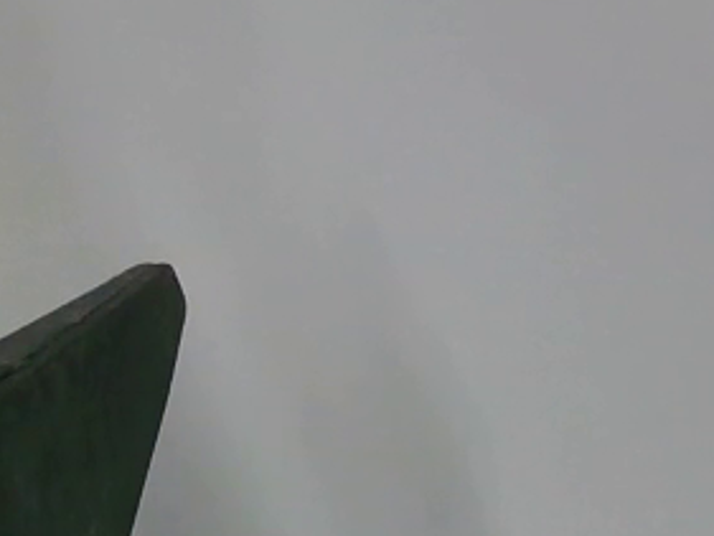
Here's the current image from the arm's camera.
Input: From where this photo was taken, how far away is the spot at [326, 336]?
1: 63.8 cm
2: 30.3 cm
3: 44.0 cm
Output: 2
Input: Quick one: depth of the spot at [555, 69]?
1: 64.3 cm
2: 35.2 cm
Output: 2
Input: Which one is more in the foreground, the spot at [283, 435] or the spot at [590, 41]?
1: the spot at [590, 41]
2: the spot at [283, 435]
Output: 2
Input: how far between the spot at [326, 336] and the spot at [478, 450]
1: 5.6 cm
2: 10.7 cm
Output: 1
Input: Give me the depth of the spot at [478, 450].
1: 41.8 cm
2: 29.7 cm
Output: 2
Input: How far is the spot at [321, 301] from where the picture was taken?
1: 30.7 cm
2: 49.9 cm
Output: 1
